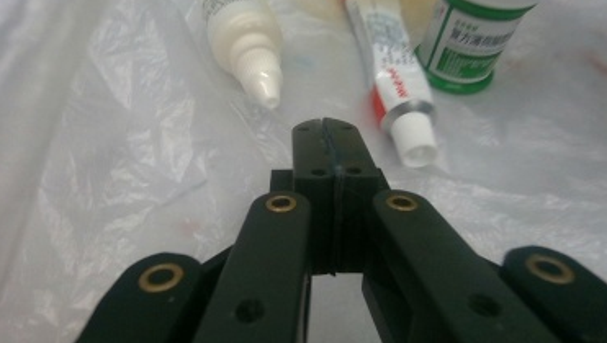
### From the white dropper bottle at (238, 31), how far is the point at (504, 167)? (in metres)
0.116 metres

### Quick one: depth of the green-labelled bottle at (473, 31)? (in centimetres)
13.9 centimetres

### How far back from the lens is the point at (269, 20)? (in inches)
5.5 inches

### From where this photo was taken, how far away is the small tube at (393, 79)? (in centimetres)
14.4 centimetres

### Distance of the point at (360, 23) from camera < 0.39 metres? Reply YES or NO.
YES

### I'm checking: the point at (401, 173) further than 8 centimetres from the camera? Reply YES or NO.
YES

